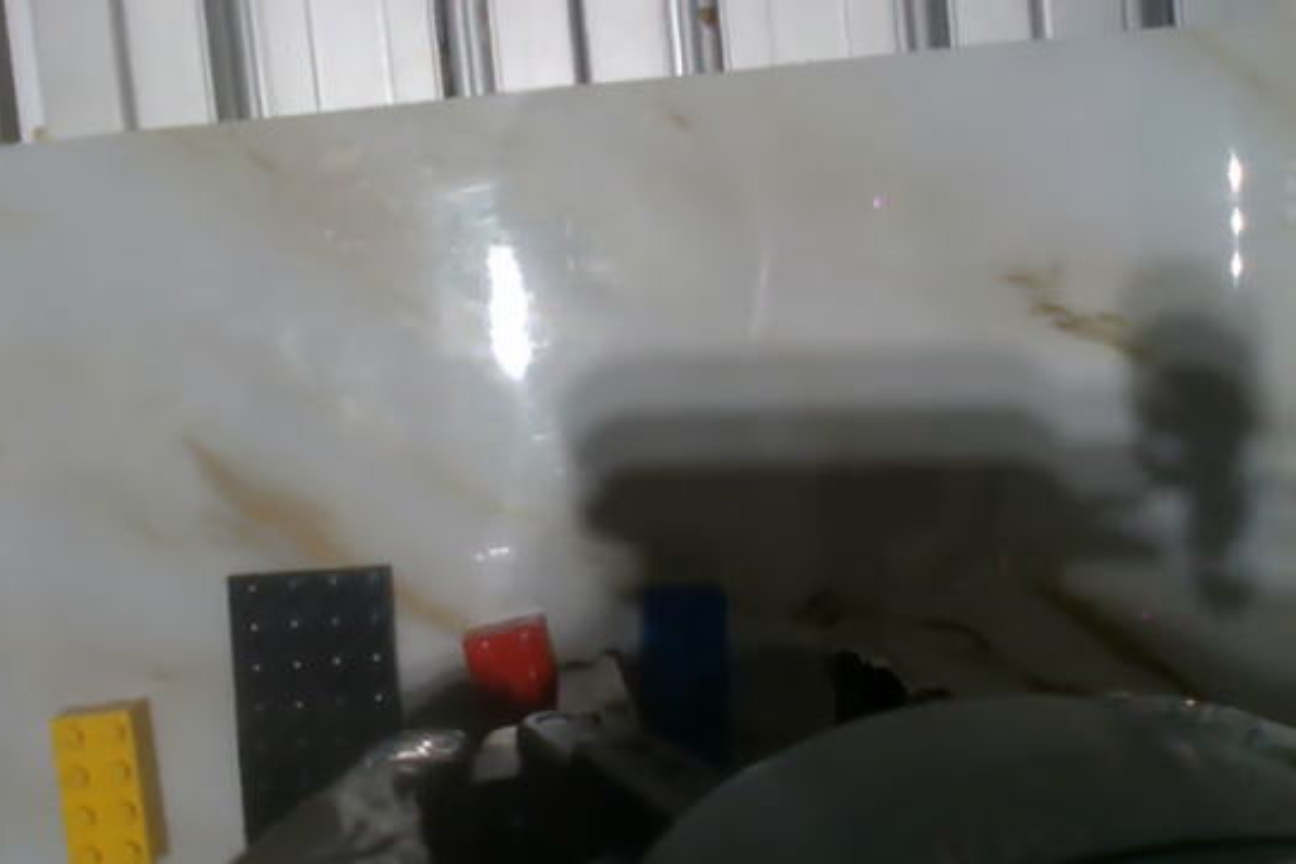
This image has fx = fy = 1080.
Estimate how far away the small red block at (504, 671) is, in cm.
21.3
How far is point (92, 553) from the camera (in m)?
0.22
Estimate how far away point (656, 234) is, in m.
0.22
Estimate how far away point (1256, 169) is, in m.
0.22
